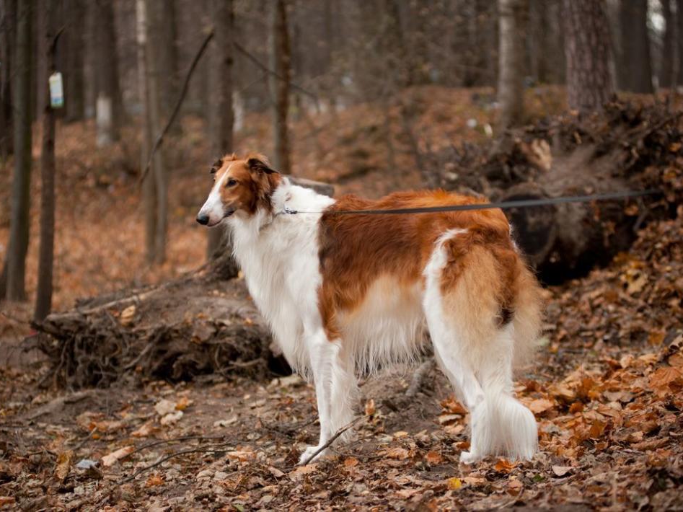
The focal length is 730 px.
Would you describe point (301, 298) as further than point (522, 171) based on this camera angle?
No

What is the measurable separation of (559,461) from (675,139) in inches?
231

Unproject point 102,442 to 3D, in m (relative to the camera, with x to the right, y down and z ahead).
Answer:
(-2.00, 1.56, 6.10)

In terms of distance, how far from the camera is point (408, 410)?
5801 millimetres

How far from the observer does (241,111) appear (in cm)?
2703

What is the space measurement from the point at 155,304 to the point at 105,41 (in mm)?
18211

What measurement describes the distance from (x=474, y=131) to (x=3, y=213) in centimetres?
1221

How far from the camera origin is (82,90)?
89.6 ft

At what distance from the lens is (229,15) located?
9765mm

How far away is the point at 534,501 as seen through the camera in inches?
139

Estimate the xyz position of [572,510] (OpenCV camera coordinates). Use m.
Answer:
(1.05, 1.16, 3.32)

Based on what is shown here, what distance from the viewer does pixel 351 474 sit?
15.4 ft

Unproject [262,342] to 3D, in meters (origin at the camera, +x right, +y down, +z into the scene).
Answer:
(-0.81, 0.88, 7.39)

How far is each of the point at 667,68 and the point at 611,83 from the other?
21.3 m

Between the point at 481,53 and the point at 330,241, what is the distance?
59.9ft

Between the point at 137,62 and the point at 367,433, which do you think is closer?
the point at 367,433

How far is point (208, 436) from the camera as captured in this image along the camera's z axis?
5867 millimetres

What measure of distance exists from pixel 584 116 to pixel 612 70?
1257 millimetres

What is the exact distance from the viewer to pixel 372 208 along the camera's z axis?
524 centimetres

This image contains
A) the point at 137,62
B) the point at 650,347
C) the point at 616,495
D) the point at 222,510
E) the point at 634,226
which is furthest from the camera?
the point at 137,62

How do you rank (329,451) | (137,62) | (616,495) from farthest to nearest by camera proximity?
(137,62)
(329,451)
(616,495)

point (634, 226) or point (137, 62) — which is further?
point (137, 62)

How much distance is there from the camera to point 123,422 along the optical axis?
6472 mm
